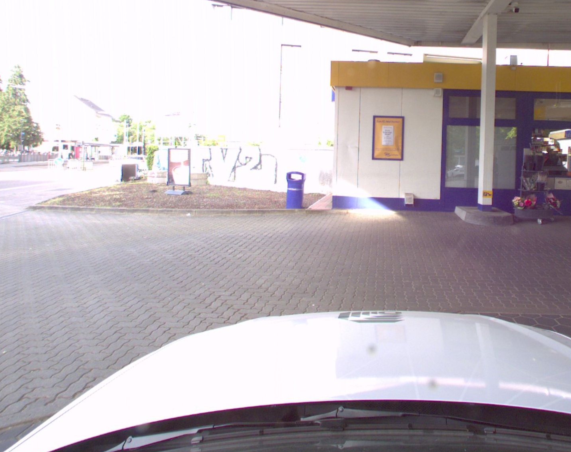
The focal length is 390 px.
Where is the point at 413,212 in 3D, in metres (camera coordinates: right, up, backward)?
(3.06, 0.29, -8.89)

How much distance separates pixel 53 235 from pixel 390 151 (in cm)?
721

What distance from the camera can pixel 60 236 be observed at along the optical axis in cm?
880

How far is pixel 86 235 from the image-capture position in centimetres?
859

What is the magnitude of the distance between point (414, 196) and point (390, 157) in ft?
3.57

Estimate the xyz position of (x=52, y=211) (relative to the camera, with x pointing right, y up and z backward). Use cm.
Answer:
(-621, 52, -1235)

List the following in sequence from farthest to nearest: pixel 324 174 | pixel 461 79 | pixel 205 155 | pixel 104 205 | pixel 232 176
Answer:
pixel 205 155, pixel 232 176, pixel 324 174, pixel 104 205, pixel 461 79

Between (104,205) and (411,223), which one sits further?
(104,205)

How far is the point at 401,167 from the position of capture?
350 inches

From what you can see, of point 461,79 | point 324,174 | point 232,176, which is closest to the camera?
point 461,79

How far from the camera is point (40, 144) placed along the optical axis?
75384 millimetres

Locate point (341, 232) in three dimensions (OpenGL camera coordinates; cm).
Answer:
(109, -12, -730)

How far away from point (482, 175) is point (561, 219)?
6.92ft

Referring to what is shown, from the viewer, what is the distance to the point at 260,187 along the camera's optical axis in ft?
55.4

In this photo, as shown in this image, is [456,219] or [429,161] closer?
[456,219]

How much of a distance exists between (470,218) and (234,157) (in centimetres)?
1248

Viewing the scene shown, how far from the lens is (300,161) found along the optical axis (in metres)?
14.9

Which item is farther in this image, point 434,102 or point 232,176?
point 232,176

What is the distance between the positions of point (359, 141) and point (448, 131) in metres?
2.18

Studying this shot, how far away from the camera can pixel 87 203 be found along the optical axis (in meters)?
12.6

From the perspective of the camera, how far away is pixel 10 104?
237 feet

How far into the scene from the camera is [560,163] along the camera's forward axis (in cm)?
1017

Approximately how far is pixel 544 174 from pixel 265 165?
1096 cm
